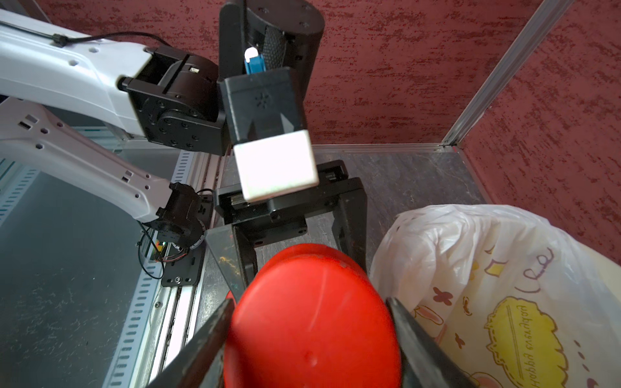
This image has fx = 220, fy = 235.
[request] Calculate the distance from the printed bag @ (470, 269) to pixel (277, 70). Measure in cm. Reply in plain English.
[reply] Straight-line distance, the printed bag @ (470, 269) to pixel (277, 70): 24.7 centimeters.
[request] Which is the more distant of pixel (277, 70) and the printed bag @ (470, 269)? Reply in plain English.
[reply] As for pixel (277, 70) and the printed bag @ (470, 269), the farther away is the printed bag @ (470, 269).
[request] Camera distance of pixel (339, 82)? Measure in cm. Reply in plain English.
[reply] Measured from the camera, pixel (339, 82) is 55.9 centimeters away.
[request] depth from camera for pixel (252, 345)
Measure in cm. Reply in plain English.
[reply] Pixel (252, 345) is at a depth of 7.7 centimeters.
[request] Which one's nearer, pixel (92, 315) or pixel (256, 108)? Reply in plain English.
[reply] Between pixel (92, 315) and pixel (256, 108), the one that comes first in depth is pixel (256, 108).
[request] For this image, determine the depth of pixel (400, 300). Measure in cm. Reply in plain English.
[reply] The z-distance from the camera to pixel (400, 300) is 17.4 centimeters.
